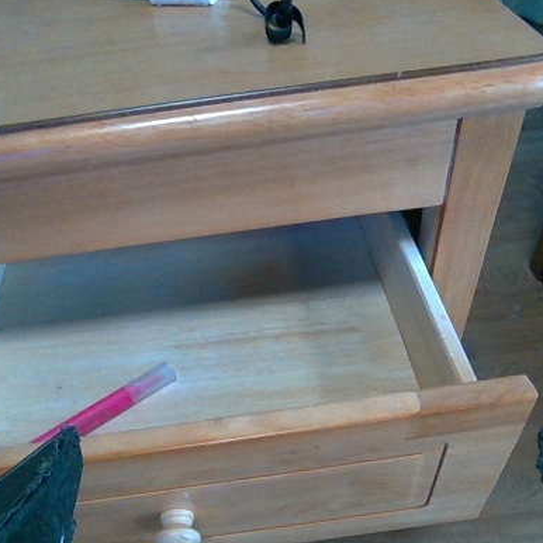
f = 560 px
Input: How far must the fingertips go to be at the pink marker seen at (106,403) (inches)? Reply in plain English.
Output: It measures 12.4 inches.
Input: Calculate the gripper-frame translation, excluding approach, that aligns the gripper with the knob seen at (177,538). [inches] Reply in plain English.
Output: Shift 1.9 inches to the left and 7.0 inches down.
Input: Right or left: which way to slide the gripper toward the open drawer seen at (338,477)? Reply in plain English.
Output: Pretty sure it's right.
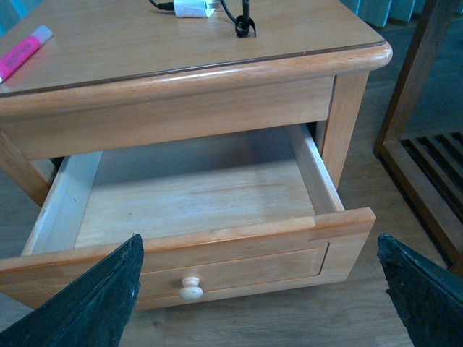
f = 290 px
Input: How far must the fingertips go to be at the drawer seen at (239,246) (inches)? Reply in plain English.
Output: It measures 6.9 inches.
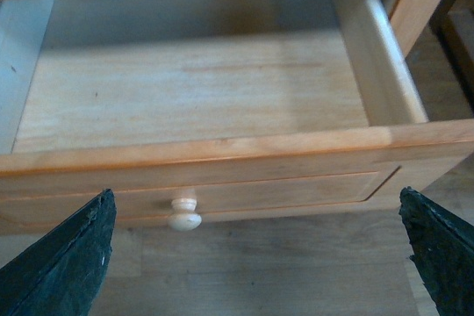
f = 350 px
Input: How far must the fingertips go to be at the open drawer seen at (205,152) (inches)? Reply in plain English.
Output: It measures 4.1 inches.
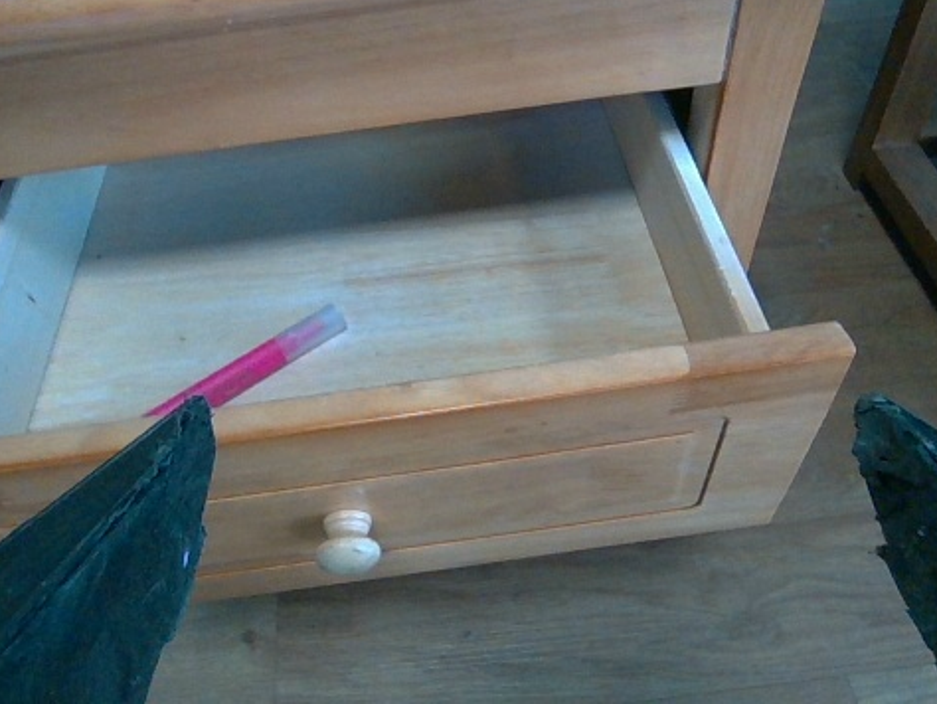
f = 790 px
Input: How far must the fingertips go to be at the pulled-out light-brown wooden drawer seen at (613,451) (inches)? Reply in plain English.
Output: It measures 8.1 inches.
